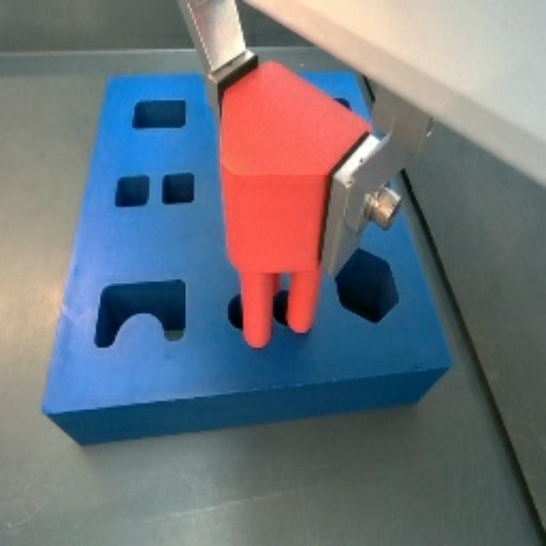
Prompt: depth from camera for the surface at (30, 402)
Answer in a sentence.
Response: The camera is separated from the surface at (30, 402) by 0.219 metres.

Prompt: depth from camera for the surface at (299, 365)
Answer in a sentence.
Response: The camera is separated from the surface at (299, 365) by 0.188 metres.

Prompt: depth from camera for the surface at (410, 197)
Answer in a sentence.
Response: The camera is separated from the surface at (410, 197) by 0.322 metres.

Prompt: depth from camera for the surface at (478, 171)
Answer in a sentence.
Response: The camera is separated from the surface at (478, 171) by 0.274 metres.

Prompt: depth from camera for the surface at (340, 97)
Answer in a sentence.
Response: The camera is separated from the surface at (340, 97) by 0.303 metres.

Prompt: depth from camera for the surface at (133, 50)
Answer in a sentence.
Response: The camera is separated from the surface at (133, 50) by 0.405 metres.

